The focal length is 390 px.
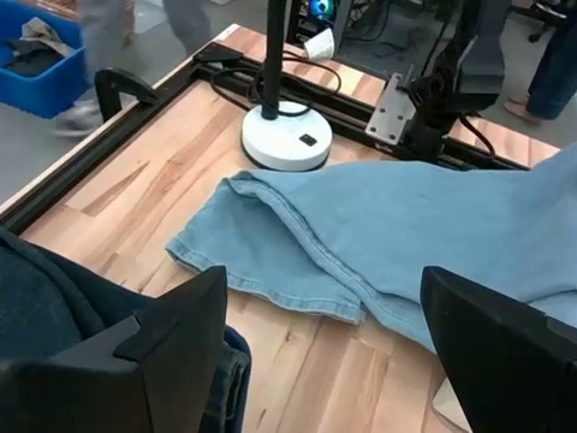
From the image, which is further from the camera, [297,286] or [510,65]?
[510,65]

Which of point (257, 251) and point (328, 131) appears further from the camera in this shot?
point (328, 131)

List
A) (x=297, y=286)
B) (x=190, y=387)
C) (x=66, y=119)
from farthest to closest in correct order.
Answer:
(x=66, y=119), (x=297, y=286), (x=190, y=387)

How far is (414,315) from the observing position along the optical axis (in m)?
0.390

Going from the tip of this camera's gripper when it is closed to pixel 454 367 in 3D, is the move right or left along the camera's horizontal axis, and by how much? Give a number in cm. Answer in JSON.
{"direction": "right", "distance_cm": 2.8}

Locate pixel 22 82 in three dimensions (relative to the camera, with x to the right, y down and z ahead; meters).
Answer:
(-1.090, -0.548, 1.584)

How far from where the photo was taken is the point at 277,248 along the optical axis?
1.363 ft

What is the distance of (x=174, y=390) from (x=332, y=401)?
330 millimetres

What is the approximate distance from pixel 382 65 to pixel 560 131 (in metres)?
1.088

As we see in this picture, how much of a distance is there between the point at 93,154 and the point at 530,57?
3.082 meters

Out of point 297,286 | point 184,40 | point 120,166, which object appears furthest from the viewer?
point 184,40

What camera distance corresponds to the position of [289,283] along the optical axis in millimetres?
392

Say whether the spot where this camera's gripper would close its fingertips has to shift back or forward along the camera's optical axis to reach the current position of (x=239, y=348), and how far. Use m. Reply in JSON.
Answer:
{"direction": "forward", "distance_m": 0.126}

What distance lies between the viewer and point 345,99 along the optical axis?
0.633 m

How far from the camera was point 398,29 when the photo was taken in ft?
8.642

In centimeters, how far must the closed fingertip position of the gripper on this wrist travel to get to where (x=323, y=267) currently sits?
30.9

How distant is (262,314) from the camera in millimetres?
405

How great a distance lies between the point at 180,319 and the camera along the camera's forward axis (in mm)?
74

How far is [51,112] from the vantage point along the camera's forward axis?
1713 mm

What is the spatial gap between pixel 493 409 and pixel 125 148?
1.729ft

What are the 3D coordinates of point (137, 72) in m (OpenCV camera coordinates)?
(-0.789, -0.751, 2.032)

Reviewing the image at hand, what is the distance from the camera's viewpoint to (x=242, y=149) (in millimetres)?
547

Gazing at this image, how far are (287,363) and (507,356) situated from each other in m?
0.333

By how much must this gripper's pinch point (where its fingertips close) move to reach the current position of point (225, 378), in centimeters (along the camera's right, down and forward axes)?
(-4.4, 6.7, 9.8)

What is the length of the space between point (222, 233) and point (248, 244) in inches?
1.13

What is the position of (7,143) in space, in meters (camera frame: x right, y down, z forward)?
(-1.166, -0.302, 1.605)

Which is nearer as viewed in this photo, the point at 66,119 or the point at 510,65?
the point at 66,119
